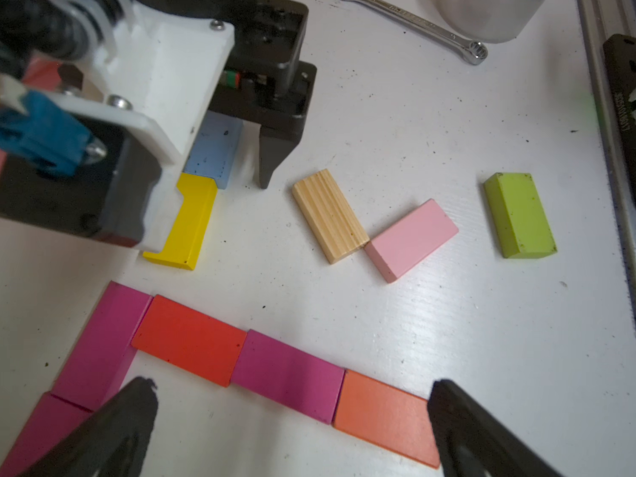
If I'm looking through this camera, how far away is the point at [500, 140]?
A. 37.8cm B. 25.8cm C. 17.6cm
B
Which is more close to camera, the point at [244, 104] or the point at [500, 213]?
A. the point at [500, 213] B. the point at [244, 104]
B
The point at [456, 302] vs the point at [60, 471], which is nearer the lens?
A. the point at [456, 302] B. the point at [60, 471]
B
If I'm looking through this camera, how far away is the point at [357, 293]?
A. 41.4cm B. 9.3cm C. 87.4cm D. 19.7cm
D
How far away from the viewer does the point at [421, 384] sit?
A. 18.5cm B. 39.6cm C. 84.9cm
A
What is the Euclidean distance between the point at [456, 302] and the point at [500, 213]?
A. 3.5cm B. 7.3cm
B
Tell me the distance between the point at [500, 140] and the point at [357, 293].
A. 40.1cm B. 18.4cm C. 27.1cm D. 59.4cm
B
